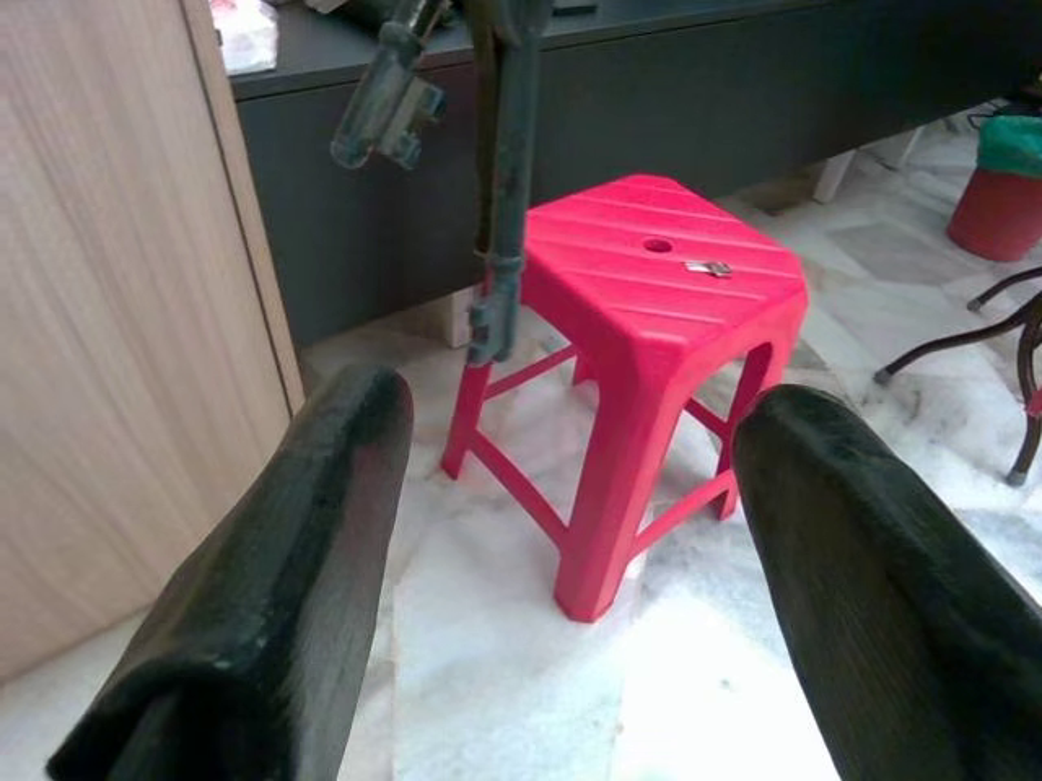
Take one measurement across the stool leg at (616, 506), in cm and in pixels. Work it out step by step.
Actual size ≈ 7.6 cm
Opposite edges: (576, 496), (642, 513)
Size in the image = √((642 - 576)² + (513 - 496)²) = 68 px
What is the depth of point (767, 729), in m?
0.797
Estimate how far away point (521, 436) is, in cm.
108.4
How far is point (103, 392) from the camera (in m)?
0.539
